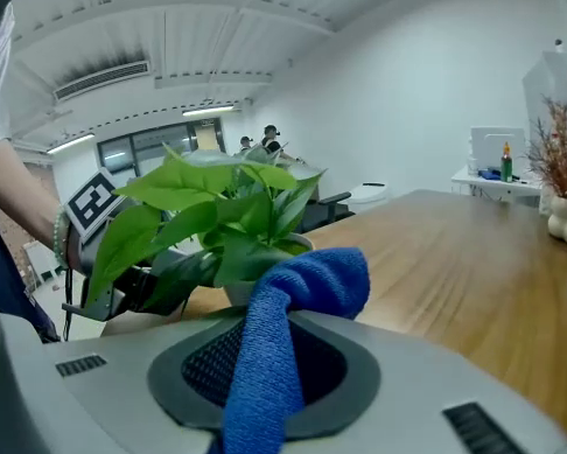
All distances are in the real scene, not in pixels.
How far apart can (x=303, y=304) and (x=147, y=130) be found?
5.104 m

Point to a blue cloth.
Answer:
(303,281)

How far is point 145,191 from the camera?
10.7 cm

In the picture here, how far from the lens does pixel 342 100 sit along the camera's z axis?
1986mm

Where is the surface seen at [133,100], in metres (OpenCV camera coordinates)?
(-2.876, -2.460, 2.266)

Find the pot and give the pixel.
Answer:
(240,293)

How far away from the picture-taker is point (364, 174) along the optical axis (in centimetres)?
213.5

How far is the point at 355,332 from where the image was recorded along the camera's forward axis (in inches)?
2.89

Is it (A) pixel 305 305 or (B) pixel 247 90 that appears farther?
(B) pixel 247 90

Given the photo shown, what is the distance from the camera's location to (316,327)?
79 millimetres

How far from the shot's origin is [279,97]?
2.955 meters

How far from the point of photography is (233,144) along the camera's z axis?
4345mm

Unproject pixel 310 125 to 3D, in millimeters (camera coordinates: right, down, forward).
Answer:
(460, -1639, 2600)

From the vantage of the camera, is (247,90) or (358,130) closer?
(358,130)

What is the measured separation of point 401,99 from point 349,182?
123.6cm

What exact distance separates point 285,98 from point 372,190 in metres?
2.432

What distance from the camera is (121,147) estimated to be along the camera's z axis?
2.997m

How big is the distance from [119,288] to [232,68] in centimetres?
378.6

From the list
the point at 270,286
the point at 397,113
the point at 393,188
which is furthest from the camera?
the point at 393,188
